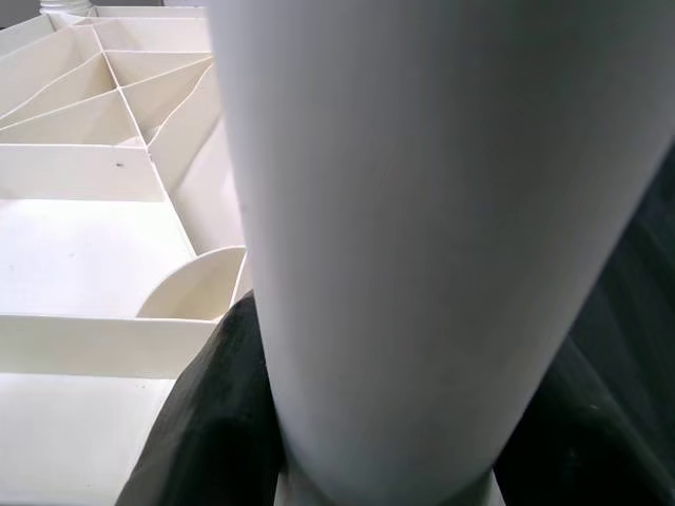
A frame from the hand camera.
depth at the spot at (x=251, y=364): 2.4 in
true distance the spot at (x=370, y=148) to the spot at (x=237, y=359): 1.4 in
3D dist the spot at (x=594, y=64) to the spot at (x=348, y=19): 0.9 in
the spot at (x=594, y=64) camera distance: 1.5 in
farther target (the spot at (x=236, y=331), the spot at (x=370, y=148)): the spot at (x=236, y=331)
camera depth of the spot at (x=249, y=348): 2.5 in
